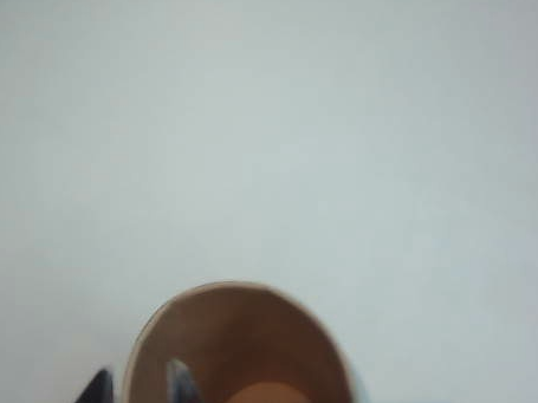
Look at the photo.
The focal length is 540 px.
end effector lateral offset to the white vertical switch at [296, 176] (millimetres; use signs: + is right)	not in the image
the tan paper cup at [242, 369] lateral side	right
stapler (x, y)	not in the image
